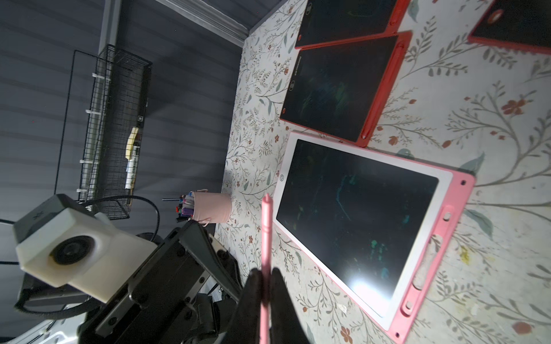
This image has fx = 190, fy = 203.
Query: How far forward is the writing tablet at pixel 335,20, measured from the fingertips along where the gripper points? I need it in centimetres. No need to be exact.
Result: The writing tablet at pixel 335,20 is 35 centimetres ahead.
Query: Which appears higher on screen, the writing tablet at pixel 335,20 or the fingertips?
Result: The writing tablet at pixel 335,20 is higher in the camera image.
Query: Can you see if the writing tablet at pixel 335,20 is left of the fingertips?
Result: nope
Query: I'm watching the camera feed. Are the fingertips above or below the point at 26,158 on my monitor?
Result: The fingertips appear below the point at 26,158 in the image.
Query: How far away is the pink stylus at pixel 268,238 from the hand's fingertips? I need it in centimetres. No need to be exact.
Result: roughly 2 centimetres
